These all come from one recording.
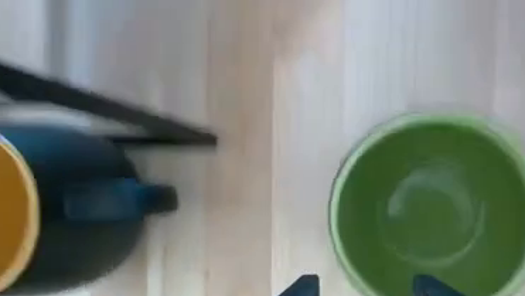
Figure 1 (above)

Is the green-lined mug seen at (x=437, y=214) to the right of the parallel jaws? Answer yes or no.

Yes.

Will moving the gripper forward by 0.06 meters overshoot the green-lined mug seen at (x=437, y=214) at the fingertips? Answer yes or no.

No.

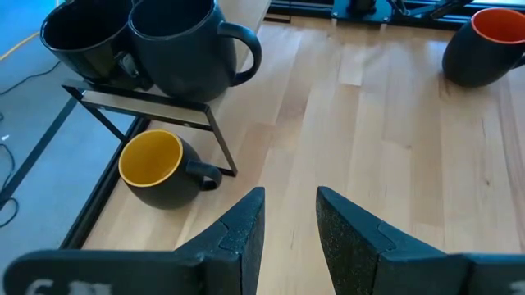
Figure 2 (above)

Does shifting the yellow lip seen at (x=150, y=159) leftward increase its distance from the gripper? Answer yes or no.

Yes.

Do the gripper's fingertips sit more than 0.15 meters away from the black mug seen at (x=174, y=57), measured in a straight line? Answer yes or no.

Yes.

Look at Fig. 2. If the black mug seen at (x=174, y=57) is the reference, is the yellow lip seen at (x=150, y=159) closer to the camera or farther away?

farther

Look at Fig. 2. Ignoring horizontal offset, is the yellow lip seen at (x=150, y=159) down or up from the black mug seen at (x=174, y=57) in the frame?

down

